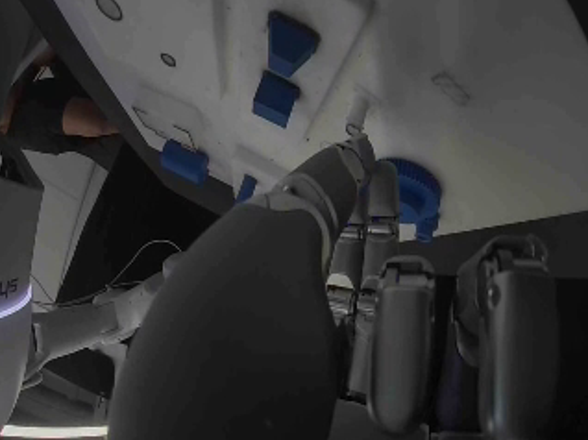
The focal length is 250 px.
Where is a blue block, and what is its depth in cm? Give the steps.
Pixel: (291, 43)
Opposite edges: (273, 71), (297, 23)
Span in pixels = sqrt((297 - 273)**2 + (71 - 23)**2) = 54 px
True span ~ 2.0 cm
Depth = focal length * true span / span in pixels = 250 * 2.0 / 54 = 9.3 cm
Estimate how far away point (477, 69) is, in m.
0.076
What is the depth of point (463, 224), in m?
0.172
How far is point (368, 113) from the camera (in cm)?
12.9
